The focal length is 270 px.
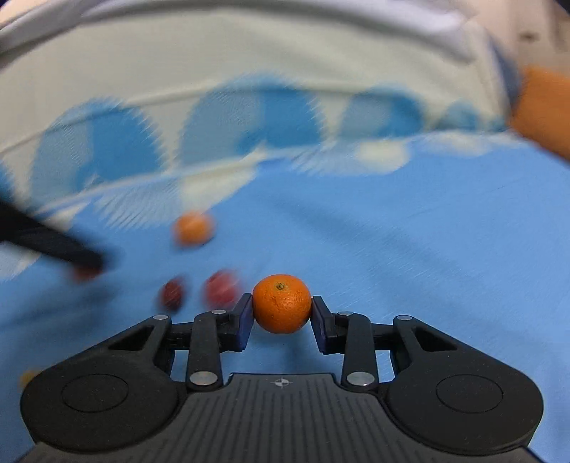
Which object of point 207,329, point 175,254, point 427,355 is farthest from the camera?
point 175,254

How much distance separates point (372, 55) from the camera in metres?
0.45

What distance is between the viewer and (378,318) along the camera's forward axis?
173mm

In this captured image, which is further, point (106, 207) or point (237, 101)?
point (237, 101)

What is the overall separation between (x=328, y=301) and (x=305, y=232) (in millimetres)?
91

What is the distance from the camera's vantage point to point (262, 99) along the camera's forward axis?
41.8cm

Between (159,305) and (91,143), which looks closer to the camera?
(159,305)

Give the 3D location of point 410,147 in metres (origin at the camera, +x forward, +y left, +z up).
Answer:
(0.474, -0.256, 0.185)

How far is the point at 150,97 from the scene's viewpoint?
13.84 inches

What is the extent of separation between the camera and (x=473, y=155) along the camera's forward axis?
0.45m

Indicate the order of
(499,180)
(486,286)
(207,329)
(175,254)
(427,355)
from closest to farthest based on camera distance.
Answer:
(427,355) < (207,329) < (486,286) < (175,254) < (499,180)

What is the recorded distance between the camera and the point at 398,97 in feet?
1.63

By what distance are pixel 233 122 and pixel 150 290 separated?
0.32 metres

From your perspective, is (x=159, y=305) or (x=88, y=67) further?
(x=88, y=67)

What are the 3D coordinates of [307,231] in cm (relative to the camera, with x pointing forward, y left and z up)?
(26.6, -2.4, 0.8)

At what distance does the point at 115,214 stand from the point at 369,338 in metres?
0.38

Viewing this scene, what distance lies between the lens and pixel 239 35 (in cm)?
35.8

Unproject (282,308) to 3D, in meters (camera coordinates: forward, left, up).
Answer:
(0.121, 0.000, -0.032)

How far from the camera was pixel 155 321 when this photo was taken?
8.5 cm

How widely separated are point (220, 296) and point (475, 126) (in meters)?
0.85

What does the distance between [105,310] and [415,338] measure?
0.24 metres

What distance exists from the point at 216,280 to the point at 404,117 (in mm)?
558

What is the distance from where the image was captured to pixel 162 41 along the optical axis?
31.8 centimetres
